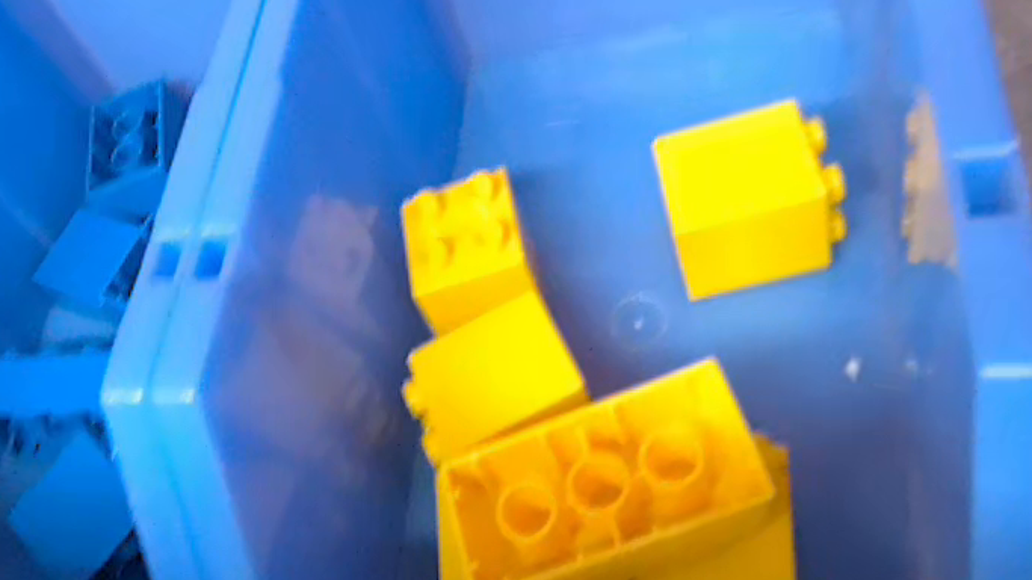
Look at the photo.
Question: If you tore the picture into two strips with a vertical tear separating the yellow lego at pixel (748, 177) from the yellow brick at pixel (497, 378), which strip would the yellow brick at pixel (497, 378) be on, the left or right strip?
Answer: left

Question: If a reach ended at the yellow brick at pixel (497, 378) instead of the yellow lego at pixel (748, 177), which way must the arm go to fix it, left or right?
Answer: right

